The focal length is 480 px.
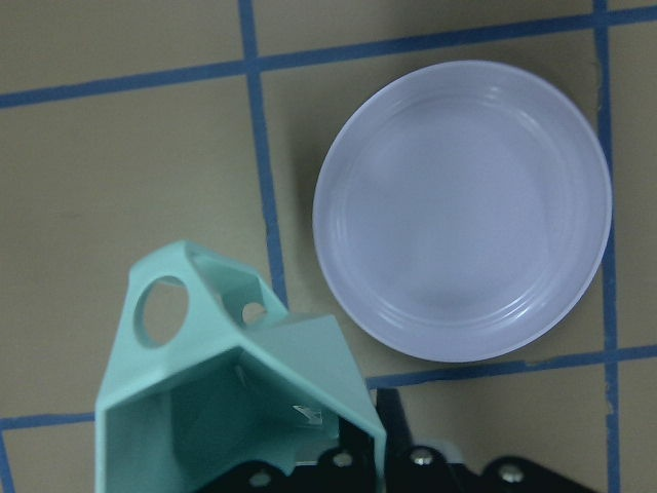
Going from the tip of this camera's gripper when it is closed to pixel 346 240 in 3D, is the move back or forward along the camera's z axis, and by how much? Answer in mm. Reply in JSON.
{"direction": "forward", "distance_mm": 178}

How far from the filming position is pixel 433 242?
344 millimetres

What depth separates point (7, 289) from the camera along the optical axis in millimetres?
359

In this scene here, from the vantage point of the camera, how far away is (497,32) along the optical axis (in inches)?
12.82

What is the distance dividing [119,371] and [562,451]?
1.163 feet

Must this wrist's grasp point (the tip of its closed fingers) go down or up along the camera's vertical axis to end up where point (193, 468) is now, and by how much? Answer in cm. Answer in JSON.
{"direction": "down", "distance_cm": 2.1}

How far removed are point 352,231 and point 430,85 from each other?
4.36 inches

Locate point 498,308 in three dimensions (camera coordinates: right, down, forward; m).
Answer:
(0.122, 0.044, 0.347)

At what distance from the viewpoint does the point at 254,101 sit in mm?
335

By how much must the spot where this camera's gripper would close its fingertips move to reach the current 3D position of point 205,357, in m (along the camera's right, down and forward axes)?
(-0.050, -0.025, -0.018)

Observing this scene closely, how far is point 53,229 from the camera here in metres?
0.351

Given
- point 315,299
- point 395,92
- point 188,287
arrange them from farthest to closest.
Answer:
point 315,299, point 395,92, point 188,287

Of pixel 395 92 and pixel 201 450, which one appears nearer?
pixel 201 450

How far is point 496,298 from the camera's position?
348 mm

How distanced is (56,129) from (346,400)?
0.310 metres

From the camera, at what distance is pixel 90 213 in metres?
0.349

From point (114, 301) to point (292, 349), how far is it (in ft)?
0.843

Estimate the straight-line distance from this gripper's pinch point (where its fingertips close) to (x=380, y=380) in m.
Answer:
0.211

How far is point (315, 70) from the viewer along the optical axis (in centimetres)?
33.1

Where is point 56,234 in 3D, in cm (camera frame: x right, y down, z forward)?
(-20.3, -1.0, 35.2)

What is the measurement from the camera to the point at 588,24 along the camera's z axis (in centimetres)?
32.4

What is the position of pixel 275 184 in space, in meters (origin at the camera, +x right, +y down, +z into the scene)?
(-0.040, -0.046, 0.343)

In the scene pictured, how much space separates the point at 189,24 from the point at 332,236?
0.176 m

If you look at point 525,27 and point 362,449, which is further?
point 525,27

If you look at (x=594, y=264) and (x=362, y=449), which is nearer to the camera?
(x=362, y=449)

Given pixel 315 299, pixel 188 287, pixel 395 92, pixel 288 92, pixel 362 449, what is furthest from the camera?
pixel 315 299

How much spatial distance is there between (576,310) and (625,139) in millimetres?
127
